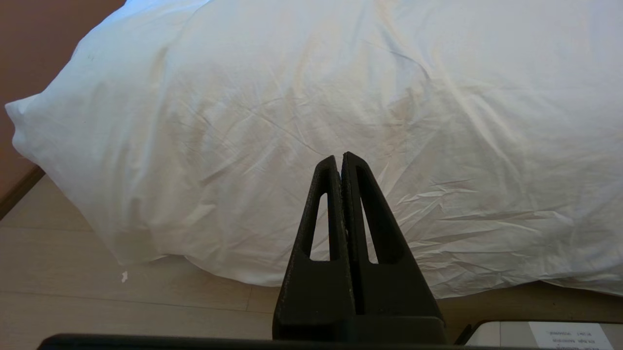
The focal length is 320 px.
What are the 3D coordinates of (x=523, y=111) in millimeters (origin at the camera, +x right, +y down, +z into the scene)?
(247, -80, 372)

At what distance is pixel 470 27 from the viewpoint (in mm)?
417

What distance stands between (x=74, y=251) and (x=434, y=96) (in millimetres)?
1028

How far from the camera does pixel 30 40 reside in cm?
108.9

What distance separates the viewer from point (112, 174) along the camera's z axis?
0.489 metres

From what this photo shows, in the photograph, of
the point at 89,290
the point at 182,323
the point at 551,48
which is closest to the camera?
the point at 551,48

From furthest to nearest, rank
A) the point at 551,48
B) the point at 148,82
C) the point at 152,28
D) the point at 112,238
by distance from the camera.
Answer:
the point at 112,238, the point at 152,28, the point at 148,82, the point at 551,48

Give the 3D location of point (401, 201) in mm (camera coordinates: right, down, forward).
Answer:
(122, 32, 443)

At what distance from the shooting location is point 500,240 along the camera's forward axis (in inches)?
17.53

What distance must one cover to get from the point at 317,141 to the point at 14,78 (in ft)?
3.954

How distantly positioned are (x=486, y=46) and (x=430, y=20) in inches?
3.33

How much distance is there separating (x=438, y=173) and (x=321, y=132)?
0.532ft

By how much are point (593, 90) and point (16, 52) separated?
4.955ft

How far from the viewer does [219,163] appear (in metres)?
0.452

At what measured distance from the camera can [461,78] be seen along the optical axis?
38.6cm

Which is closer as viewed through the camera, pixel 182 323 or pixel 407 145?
pixel 407 145

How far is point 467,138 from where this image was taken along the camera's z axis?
38.7cm

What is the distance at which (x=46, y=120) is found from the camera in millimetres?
488

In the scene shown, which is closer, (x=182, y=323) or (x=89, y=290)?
(x=182, y=323)

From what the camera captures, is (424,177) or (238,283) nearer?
(424,177)

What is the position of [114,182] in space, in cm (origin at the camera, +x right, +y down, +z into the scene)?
(-31.4, 0.6, 49.6)

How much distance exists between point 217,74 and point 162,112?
96 mm

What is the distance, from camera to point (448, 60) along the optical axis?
0.395 metres
